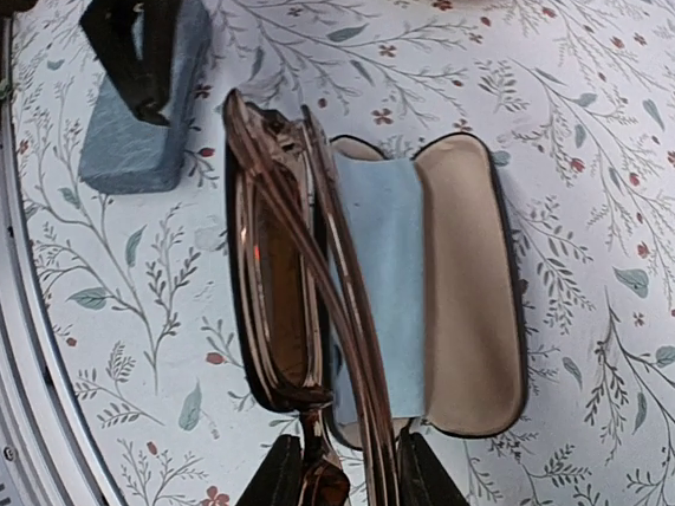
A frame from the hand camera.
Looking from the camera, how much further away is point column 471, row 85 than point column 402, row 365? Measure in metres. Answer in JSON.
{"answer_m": 0.066}
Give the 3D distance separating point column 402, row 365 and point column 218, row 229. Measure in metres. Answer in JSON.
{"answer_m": 0.133}
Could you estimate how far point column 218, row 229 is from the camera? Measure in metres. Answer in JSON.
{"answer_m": 0.238}
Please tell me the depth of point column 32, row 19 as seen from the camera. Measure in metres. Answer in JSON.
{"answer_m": 0.316}
